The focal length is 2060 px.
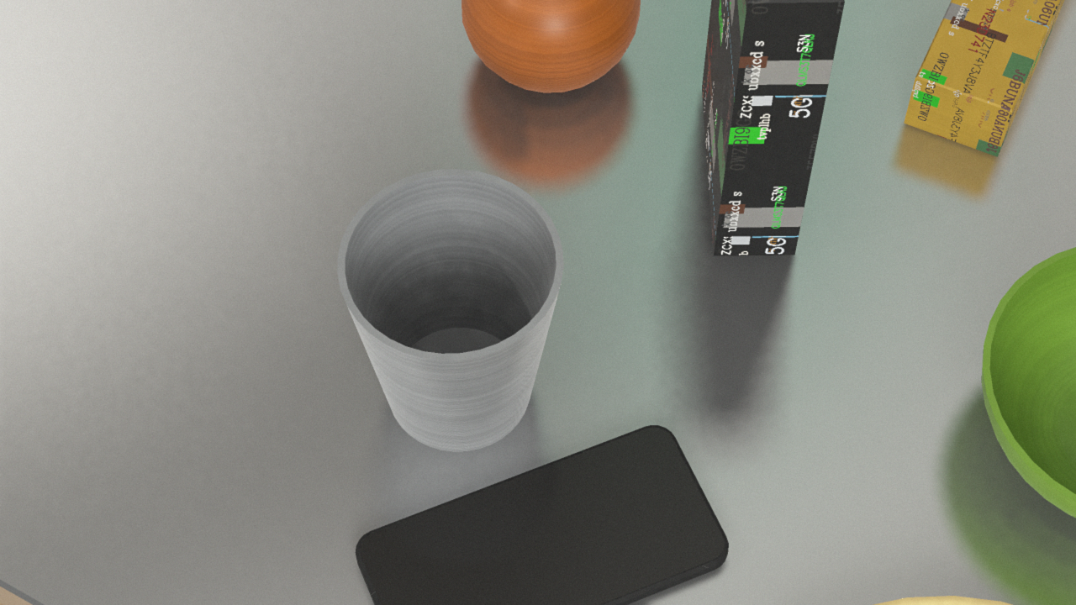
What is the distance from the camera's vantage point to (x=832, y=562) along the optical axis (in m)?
0.86

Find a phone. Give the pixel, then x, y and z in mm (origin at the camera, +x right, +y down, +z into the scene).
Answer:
[556, 533], at (8, 96, 860)

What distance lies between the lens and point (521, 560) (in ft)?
2.80

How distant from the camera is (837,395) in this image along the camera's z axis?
2.962 feet

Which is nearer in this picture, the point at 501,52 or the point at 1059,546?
the point at 1059,546

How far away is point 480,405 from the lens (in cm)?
84.2

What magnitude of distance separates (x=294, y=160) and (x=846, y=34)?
27.5cm

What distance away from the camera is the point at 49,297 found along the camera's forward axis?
0.93 meters

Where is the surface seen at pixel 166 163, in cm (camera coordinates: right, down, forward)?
(-17.4, -6.5, 96.7)

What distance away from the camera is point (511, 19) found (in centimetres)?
93.1

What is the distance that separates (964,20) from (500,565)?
341 mm

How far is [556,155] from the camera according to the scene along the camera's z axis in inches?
38.16

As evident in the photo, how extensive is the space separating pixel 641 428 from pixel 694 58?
0.21 meters

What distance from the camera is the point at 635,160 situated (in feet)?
3.17

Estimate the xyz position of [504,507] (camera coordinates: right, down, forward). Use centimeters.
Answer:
(-1.4, 8.6, 86.6)

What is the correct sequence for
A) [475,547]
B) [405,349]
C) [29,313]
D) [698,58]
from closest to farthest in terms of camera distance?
[405,349]
[475,547]
[29,313]
[698,58]

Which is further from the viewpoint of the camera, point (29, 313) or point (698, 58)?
point (698, 58)

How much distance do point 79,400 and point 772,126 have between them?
322 mm
